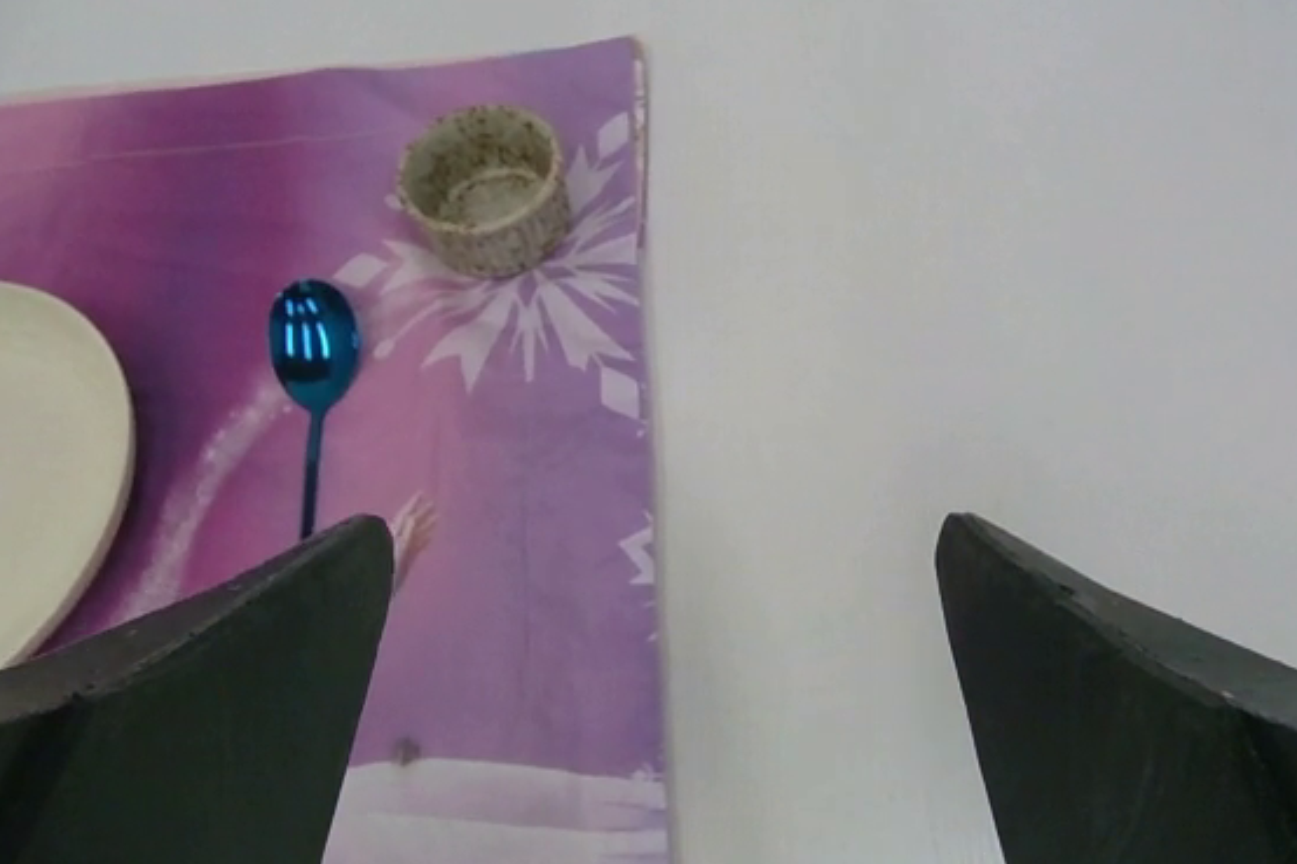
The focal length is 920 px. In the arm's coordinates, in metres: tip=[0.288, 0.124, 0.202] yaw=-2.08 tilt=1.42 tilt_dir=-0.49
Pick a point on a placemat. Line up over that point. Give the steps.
Placemat: pixel (502, 839)
Going straight down, the gripper lands at: (725, 756)
Gap right in the picture ≈ -0.073 m
Gap up in the picture ≈ -0.025 m
Picture right, in the arm's axes = (cos(yaw), sin(yaw)) = (cos(-2.08), sin(-2.08)) = (-0.487, -0.873)
Picture up, in the arm's axes = (-sin(yaw), cos(yaw)) = (0.873, -0.487)
Move = gap right × picture right + gap up × picture up = -0.073 × (-0.487, -0.873) + (-0.025) × (0.873, -0.487) = (0.014, 0.076) m
Goal = tip + move = (0.288, 0.124) + (0.014, 0.076) = (0.302, 0.200) m
Distance to move = √(0.014² + 0.076²) = 0.077 m
Already lined up (within 0.02 m)? 0.077 ≥ 0.02, so no
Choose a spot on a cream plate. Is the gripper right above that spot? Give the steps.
Cream plate: pixel (33, 394)
Going straight down, the gripper lands at: (725, 756)
Gap right in the picture ≈ -0.295 m
Gap up in the picture ≈ 0.149 m
Picture right, in the arm's axes = (cos(yaw), sin(yaw)) = (cos(-2.08), sin(-2.08)) = (-0.487, -0.873)
Picture up, in the arm's axes = (-sin(yaw), cos(yaw)) = (0.873, -0.487)
Move = gap right × picture right + gap up × picture up = -0.295 × (-0.487, -0.873) + 0.149 × (0.873, -0.487) = (0.274, 0.185) m
Goal = tip + move = (0.288, 0.124) + (0.274, 0.185) = (0.562, 0.309) m
Distance to move = √(0.274² + 0.185²) = 0.331 m
Lined up (within 0.02 m)? 0.331 ≥ 0.02, so no
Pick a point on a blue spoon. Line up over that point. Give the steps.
Blue spoon: pixel (314, 324)
Going straight down, the gripper lands at: (725, 756)
Gap right in the picture ≈ -0.162 m
Gap up in the picture ≈ 0.164 m
Picture right, in the arm's axes = (cos(yaw), sin(yaw)) = (cos(-2.08), sin(-2.08)) = (-0.487, -0.873)
Picture up, in the arm's axes = (-sin(yaw), cos(yaw)) = (0.873, -0.487)
Move = gap right × picture right + gap up × picture up = -0.162 × (-0.487, -0.873) + 0.164 × (0.873, -0.487) = (0.222, 0.062) m
Goal = tip + move = (0.288, 0.124) + (0.222, 0.062) = (0.510, 0.186) m
Distance to move = √(0.222² + 0.062²) = 0.230 m
Already lined up (within 0.02 m)? 0.230 ≥ 0.02, so no
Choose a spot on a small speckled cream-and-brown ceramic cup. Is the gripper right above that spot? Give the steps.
Small speckled cream-and-brown ceramic cup: pixel (481, 183)
Going straight down, the gripper lands at: (725, 756)
Gap right in the picture ≈ -0.108 m
Gap up in the picture ≈ 0.253 m
Picture right, in the arm's axes = (cos(yaw), sin(yaw)) = (cos(-2.08), sin(-2.08)) = (-0.487, -0.873)
Picture up, in the arm's axes = (-sin(yaw), cos(yaw)) = (0.873, -0.487)
Move = gap right × picture right + gap up × picture up = -0.108 × (-0.487, -0.873) + 0.253 × (0.873, -0.487) = (0.273, -0.029) m
Goal = tip + move = (0.288, 0.124) + (0.273, -0.029) = (0.561, 0.095) m
Distance to move = √(0.273² + (-0.029)²) = 0.275 m
Lined up (within 0.02 m)? 0.275 ≥ 0.02, so no
